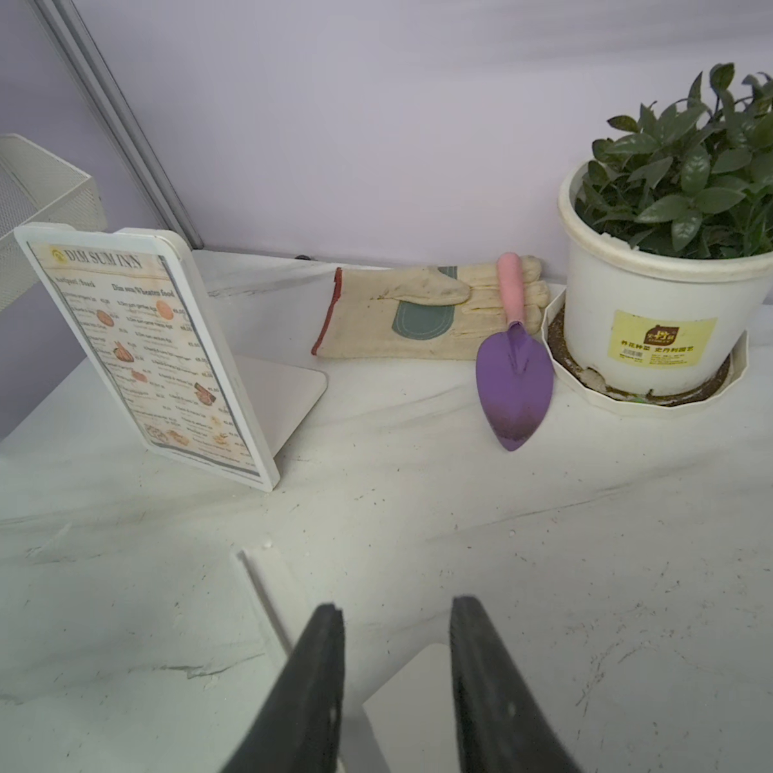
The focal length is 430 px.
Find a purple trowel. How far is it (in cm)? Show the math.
Location: (513, 358)
Opposite edges: (476, 362), (540, 342)
Size in pixels = √((540 − 476)² + (362 − 342)²) = 67 px
Real size ≈ 6.4 cm
Depth = focal length × real size / size in pixels = 430 × 6.4 / 67 = 41.1 cm
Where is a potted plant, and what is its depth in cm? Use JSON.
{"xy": [693, 207], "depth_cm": 24.4}
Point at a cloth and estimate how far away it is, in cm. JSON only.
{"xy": [427, 312], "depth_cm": 47.9}
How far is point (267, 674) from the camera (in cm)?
29.8
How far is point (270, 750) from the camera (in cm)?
5.9
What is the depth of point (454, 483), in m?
0.36
